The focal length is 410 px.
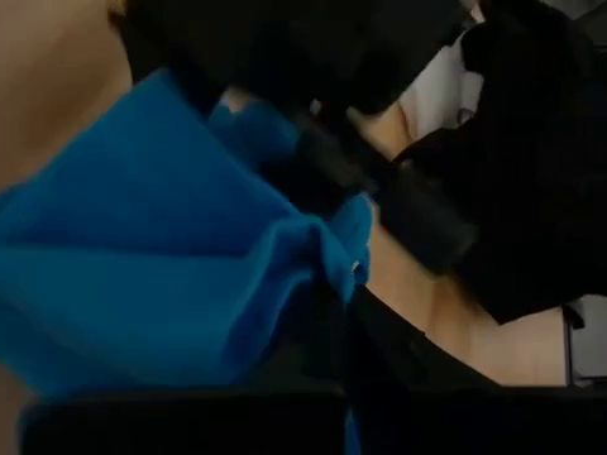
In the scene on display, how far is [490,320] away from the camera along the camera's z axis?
344 millimetres

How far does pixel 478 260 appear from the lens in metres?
0.309

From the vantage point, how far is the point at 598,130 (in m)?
0.279

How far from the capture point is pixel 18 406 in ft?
0.486

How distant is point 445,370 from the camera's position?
6.1 cm

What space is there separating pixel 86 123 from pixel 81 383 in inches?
4.95

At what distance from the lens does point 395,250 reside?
0.298 meters

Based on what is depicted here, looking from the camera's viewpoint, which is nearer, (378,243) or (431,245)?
(431,245)

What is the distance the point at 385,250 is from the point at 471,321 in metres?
0.105

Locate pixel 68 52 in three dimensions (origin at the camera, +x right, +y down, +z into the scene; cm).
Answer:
(-11.4, -8.5, 20.0)

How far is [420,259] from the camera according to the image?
13.7 centimetres

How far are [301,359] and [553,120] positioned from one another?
29.2 centimetres

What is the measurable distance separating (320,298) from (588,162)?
0.869ft

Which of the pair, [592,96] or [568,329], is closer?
[592,96]

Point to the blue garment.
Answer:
(312, 273)

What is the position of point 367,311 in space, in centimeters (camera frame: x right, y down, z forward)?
(1.3, 1.7, 8.4)

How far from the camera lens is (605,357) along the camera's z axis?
2.390 meters
